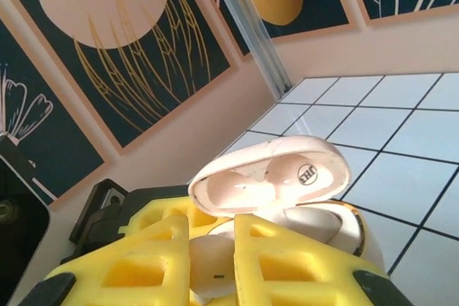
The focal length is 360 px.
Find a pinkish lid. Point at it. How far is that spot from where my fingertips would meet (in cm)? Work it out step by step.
Where the fingertips would meet: at (211, 235), depth ≈ 9.3 cm
Pinkish lid: at (286, 172), depth ≈ 11.0 cm
Ahead = object depth − fingertip depth = 11.0 − 9.3 = 1.7 cm
Right of the fingertips ≈ 2.4 cm
Down from the fingertips ≈ -1.3 cm
Total distance = √(ahead² + right² + down²) = √(1.7² + 2.4² + (-1.3)²) = 3.2 cm
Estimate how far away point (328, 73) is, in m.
0.762
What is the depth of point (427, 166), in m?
0.421
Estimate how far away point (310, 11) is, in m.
0.696
